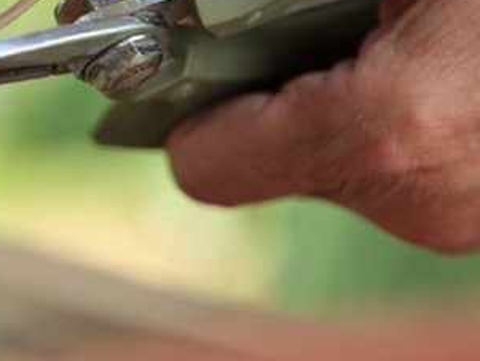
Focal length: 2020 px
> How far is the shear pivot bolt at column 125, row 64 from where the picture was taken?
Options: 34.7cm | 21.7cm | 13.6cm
34.7cm
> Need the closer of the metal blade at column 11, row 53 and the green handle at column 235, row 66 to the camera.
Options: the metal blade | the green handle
the metal blade
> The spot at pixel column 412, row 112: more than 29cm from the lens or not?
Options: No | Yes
Yes
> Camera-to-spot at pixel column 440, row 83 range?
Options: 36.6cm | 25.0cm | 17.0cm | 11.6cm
36.6cm
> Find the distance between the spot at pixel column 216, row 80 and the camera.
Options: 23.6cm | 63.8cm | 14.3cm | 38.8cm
38.8cm
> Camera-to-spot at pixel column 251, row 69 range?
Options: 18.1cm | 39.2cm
39.2cm
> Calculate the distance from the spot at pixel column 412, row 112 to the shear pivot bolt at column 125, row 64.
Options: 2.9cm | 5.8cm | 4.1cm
5.8cm
